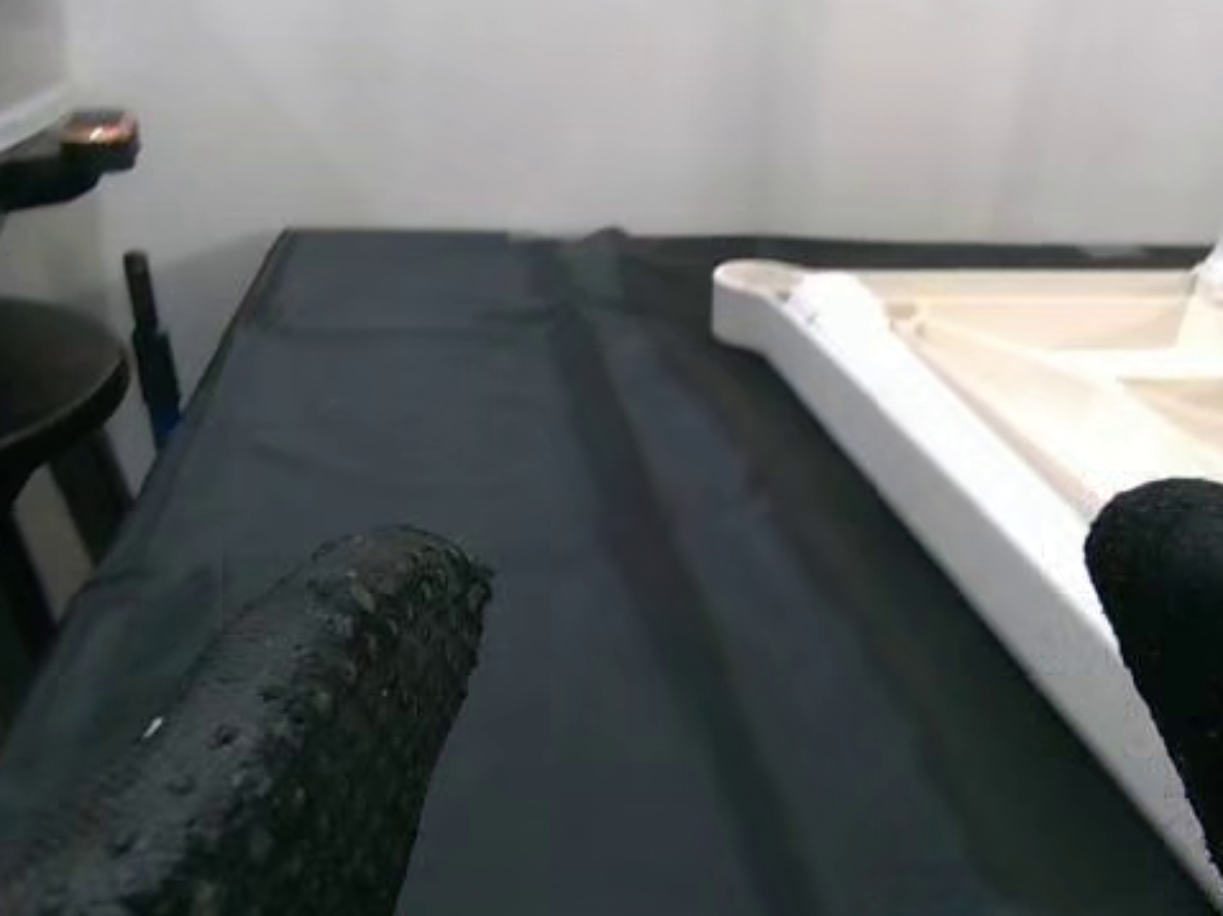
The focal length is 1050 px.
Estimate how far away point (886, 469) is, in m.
0.42
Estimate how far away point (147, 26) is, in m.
0.63
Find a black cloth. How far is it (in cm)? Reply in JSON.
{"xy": [761, 822], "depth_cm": 26.3}
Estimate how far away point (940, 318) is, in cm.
53.5
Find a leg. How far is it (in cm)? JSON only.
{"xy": [90, 482], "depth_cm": 61.2}
